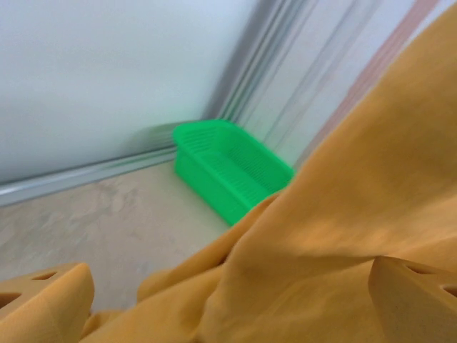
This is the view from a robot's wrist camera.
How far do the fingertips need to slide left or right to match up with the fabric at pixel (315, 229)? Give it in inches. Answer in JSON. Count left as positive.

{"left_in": -1.0}

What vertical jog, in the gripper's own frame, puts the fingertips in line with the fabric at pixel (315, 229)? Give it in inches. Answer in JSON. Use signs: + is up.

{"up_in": 0.8}

